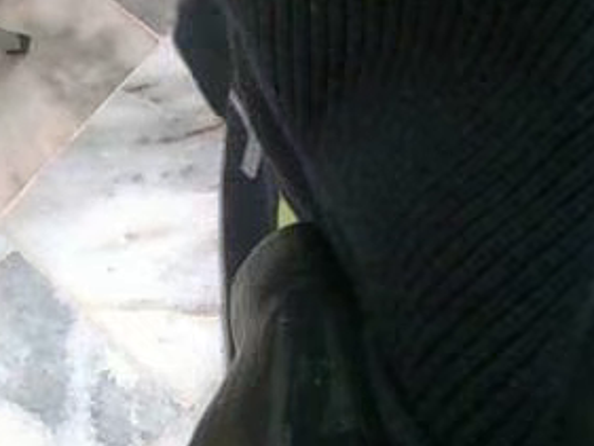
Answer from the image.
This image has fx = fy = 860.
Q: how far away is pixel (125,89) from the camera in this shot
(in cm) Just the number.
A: 98.5
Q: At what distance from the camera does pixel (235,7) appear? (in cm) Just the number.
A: 6.8
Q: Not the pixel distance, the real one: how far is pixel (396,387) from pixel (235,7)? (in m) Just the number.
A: 0.032
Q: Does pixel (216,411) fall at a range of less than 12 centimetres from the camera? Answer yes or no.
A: yes
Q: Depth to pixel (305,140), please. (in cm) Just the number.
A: 6.9
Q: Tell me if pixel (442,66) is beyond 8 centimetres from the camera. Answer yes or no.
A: no
